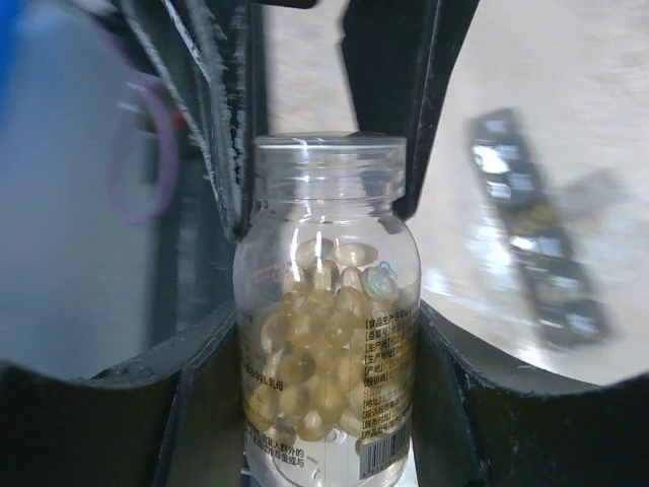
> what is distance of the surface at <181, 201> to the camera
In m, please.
That's 0.439m.
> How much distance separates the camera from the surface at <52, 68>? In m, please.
About 0.605m from the camera.
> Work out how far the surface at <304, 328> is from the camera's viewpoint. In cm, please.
The surface at <304, 328> sits about 9.0cm away.
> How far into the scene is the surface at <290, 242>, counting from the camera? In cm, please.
Approximately 9.0cm.
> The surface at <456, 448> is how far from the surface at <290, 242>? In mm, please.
About 54mm apart.
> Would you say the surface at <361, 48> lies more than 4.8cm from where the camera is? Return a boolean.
true
